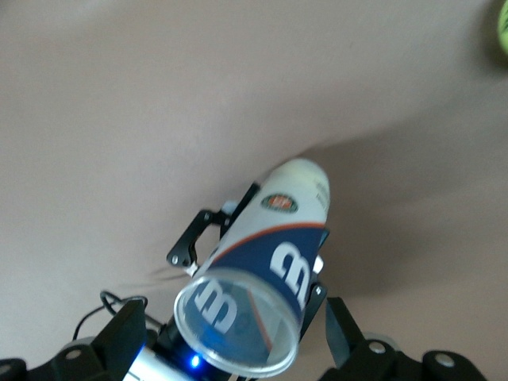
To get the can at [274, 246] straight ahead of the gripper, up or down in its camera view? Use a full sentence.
In the camera picture, the vertical way to aim at the can at [274, 246] is up.
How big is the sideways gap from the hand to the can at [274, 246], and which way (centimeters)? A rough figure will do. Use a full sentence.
I need to move sideways to line up with the can at [274, 246], and the move is 2 cm to the right.
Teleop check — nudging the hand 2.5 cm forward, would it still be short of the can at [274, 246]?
nope
